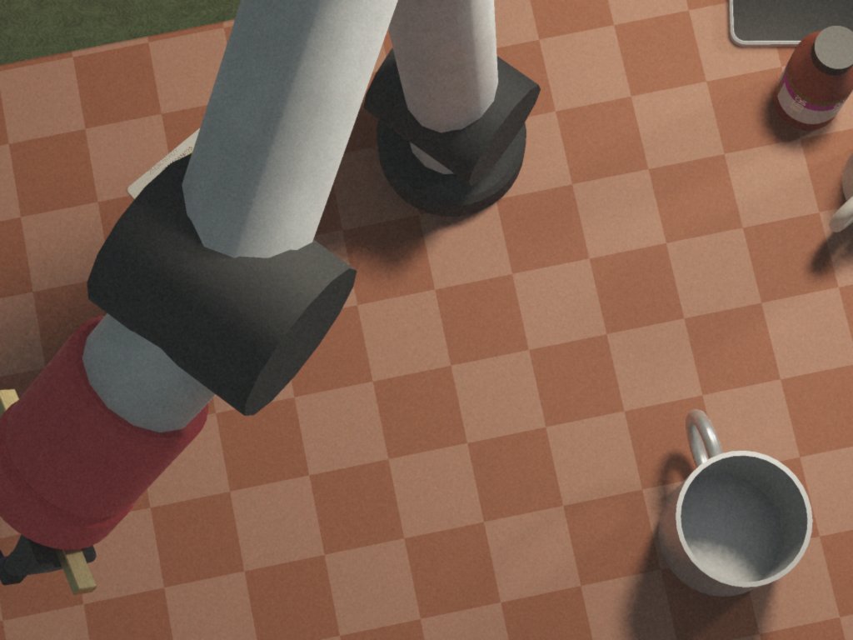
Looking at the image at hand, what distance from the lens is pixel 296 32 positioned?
28.22 inches

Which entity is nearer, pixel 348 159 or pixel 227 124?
pixel 227 124

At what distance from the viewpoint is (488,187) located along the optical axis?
4.102 ft

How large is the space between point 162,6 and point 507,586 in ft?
3.660

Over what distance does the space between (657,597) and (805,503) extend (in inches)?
5.38

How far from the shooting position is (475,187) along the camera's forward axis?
49.23 inches

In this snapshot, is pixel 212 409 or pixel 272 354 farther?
pixel 212 409

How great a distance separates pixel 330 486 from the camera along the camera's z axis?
4.079 ft

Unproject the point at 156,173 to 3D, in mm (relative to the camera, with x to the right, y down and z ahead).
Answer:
(-191, -103, 1290)

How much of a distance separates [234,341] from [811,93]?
60.5 cm

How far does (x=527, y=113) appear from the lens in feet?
3.957

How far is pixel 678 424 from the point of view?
125.0cm

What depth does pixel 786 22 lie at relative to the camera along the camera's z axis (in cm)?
130.2

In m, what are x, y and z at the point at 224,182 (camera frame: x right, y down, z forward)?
(-0.082, -0.056, 0.743)

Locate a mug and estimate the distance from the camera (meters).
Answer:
(733, 517), 1.232 meters

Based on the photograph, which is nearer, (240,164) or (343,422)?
(240,164)

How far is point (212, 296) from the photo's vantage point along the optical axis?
750mm

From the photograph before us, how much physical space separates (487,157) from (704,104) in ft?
0.671
